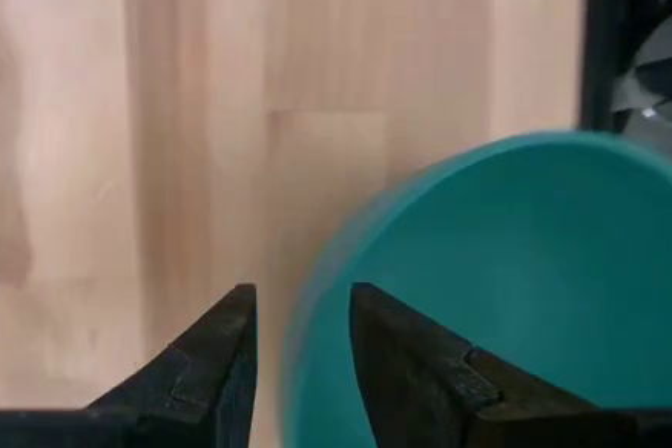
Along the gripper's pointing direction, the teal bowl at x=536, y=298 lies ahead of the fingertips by 6.3cm.
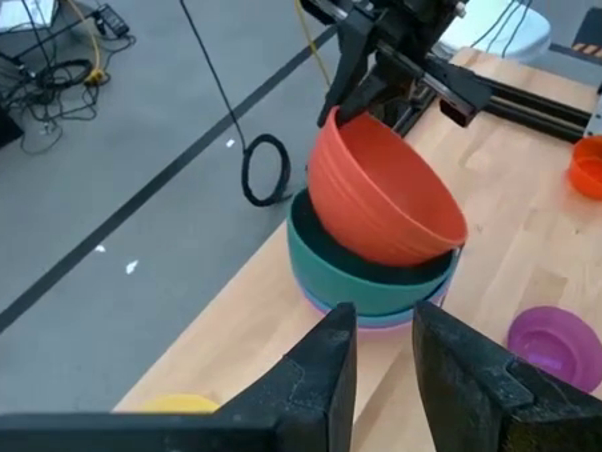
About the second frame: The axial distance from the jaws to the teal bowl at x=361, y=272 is 23.1cm.
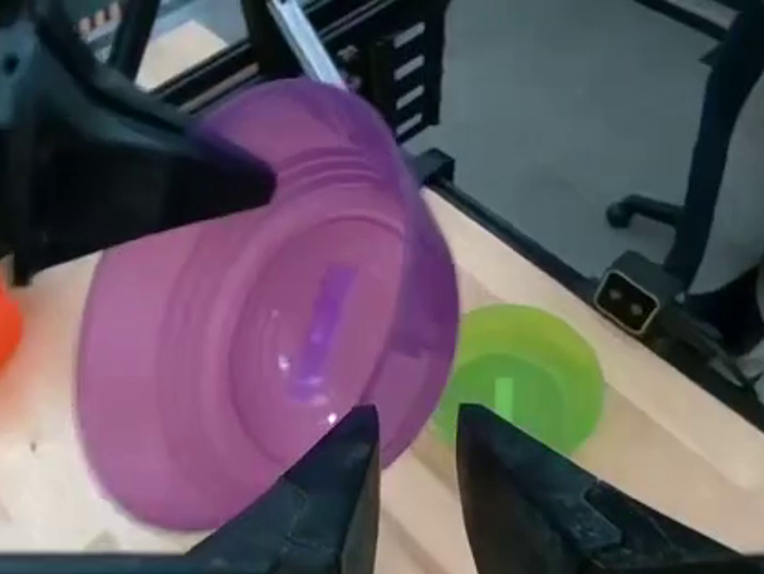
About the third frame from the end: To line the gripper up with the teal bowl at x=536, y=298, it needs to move 8.9cm to the right.
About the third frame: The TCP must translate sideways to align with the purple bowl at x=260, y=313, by 4.7cm to the left.
